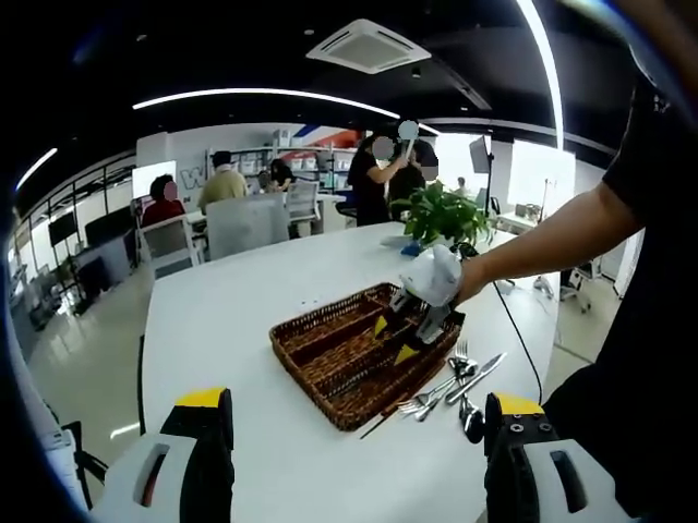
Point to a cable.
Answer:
[518, 332]

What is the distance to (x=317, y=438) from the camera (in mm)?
277

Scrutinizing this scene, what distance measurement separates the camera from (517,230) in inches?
109.88

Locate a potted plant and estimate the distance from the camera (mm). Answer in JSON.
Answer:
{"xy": [442, 213], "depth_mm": 789}

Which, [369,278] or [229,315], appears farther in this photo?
[369,278]

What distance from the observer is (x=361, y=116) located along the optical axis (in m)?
4.495

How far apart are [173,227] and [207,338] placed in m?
1.516

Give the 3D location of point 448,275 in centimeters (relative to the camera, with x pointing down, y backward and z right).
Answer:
(-0.8, -26.9, 10.8)

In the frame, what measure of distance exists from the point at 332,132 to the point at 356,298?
18.072ft

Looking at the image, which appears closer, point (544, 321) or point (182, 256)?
point (544, 321)

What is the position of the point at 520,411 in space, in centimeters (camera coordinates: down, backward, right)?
(5.8, -7.3, 7.2)

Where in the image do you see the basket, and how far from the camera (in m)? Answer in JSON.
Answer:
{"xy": [327, 354], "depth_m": 0.437}

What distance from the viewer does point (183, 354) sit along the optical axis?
369mm

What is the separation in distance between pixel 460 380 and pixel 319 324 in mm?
329

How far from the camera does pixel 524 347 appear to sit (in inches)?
17.91

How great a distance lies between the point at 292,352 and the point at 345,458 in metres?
0.208

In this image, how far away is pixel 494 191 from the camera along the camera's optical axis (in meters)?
4.423

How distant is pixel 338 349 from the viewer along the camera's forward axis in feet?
1.483

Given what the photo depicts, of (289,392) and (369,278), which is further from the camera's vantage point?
(369,278)

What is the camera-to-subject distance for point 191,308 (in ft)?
1.733
